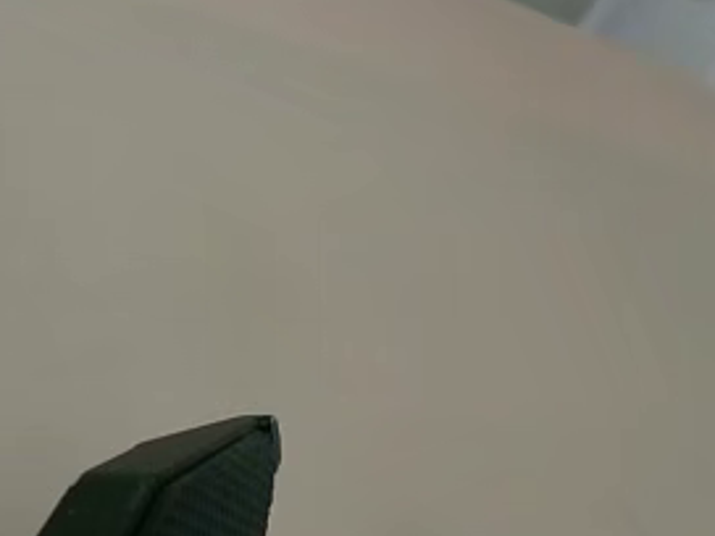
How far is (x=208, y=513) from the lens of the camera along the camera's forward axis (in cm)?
8.5

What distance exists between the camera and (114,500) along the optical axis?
76 millimetres

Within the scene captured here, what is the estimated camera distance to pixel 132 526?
73mm

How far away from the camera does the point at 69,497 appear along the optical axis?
7.8 cm
